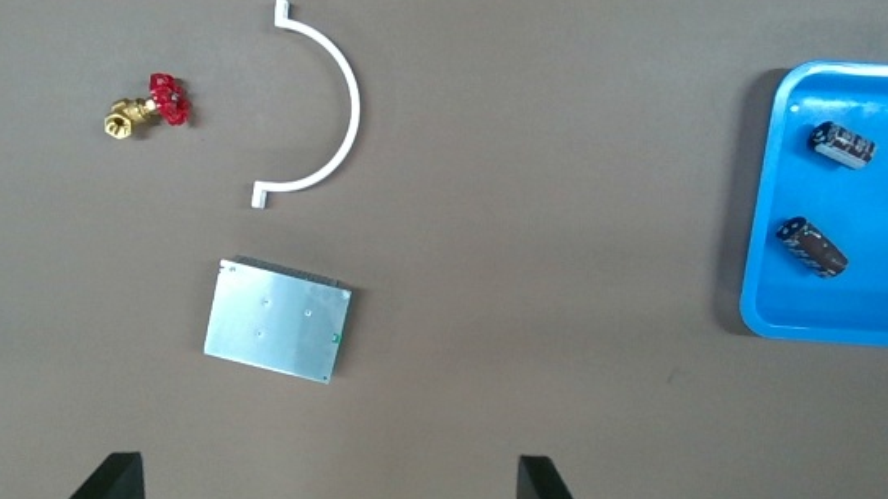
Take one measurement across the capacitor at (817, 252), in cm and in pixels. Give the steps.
Real size ≈ 7.0 cm
Edges: (783, 223), (840, 272)
Size in the image = sqrt((840 - 783)^2 + (272 - 223)^2) = 75 px
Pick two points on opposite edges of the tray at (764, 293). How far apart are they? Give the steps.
Real size ≈ 26.7 cm
Edges: (812, 61), (812, 341)
Size in the image = 341 - 61 = 280 px
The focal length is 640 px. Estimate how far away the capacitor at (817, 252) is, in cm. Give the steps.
Depth = focal length * real size / size in the image = 640 * 7.0 / 75 = 59.7 cm
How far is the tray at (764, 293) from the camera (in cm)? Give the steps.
Depth = focal length * real size / size in the image = 640 * 26.7 / 280 = 61.0 cm
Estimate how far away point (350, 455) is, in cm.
68.6
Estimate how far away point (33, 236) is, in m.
0.655
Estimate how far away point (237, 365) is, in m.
0.672
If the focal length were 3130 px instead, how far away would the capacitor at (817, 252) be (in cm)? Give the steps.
Depth = focal length * real size / size in the image = 3130 * 7.0 / 75 = 292.1 cm
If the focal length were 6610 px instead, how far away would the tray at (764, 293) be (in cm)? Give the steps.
Depth = focal length * real size / size in the image = 6610 * 26.7 / 280 = 630.3 cm
